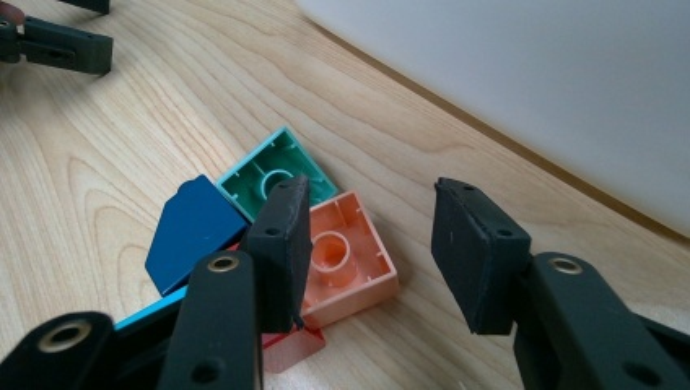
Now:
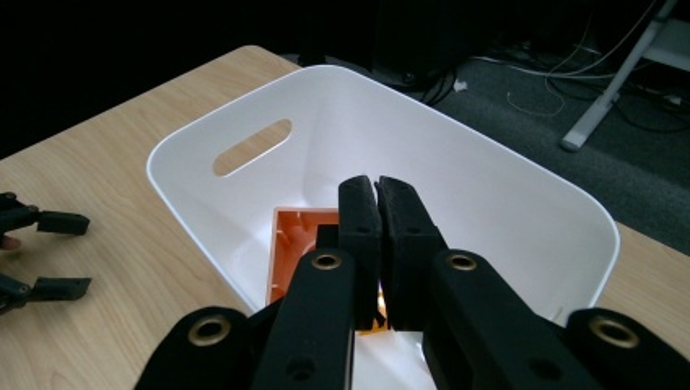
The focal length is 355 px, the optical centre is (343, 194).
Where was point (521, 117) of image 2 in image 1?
out of view
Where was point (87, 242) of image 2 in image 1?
[112, 21]
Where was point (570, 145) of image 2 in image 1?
out of view
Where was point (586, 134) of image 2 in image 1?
out of view
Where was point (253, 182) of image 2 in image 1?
out of view
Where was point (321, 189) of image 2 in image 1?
out of view
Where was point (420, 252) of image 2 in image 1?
on the gripper
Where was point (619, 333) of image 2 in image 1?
on the gripper
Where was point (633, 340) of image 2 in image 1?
on the gripper
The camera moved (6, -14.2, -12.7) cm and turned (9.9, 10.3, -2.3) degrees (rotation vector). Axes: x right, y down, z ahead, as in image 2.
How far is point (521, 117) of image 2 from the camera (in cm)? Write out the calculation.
Same point in image 1: out of view, so can't triangulate
Depth by eye ≈ 153.5 cm
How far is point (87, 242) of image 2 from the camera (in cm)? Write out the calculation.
Same point in image 1: (112, 21)
Lens distortion: small
Corrected for the turn = (112, 21) rotated by (-9.9, -10.3, 2.3) degrees = (38, 63)
Parallax in y = 63 - 242 = -179 px
Pixels from centre = 63 - 194 = -131 px
Depth = (focal length · move down - pixels from centre · move ahead) / parallax = (355 · (-14.2) - (-131) · (-12.7)) / (-179) = (-5041 - 1663.7) / (-179) = -6704.7 / (-179) = 37.5 cm
